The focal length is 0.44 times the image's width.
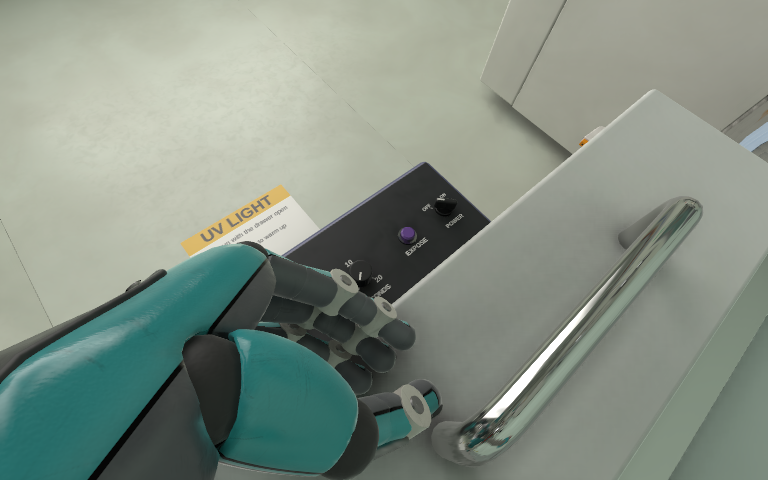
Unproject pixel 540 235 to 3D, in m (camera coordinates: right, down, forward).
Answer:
(0.070, -0.002, 0.158)

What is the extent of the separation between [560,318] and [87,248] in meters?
1.32

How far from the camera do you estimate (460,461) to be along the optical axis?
0.09 metres

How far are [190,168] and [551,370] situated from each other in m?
1.35

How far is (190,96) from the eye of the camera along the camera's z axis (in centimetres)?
135.2

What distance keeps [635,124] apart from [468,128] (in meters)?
1.27

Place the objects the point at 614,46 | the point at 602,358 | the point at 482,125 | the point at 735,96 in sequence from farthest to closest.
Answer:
the point at 482,125
the point at 614,46
the point at 735,96
the point at 602,358

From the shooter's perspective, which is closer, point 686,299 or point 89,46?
point 686,299

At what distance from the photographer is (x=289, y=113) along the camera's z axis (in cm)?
135.5

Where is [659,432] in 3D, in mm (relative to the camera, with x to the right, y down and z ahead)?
(162, 113, 208)

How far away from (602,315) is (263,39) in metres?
1.78

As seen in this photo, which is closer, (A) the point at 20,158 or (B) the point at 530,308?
(B) the point at 530,308

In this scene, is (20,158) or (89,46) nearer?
(20,158)

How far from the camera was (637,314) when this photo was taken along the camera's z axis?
145mm

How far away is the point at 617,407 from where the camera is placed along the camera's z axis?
5.05 inches

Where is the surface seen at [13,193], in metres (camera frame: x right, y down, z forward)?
(-1.165, -0.146, 1.111)

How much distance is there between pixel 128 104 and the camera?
1.31 meters

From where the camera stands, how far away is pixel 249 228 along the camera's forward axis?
1.12 metres

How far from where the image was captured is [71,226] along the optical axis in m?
1.08

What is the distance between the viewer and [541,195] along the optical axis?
168mm

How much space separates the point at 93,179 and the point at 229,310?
4.748 feet

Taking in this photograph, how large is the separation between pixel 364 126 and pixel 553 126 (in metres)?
0.70

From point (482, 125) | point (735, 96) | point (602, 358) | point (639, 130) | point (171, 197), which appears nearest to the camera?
point (602, 358)
